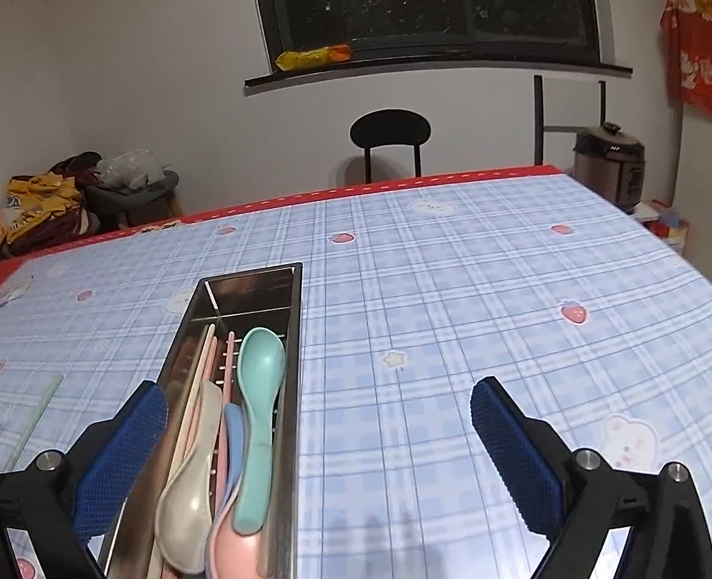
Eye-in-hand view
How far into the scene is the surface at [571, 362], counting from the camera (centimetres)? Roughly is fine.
24 cm from the camera.
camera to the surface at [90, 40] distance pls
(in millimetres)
Roughly 889 mm from the viewpoint.
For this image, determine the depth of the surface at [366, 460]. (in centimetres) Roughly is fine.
Maybe 21 cm.
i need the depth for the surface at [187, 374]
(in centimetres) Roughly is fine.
That's 25 cm.
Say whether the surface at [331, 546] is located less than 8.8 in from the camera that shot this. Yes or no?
Yes.
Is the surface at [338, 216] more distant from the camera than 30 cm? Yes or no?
Yes.
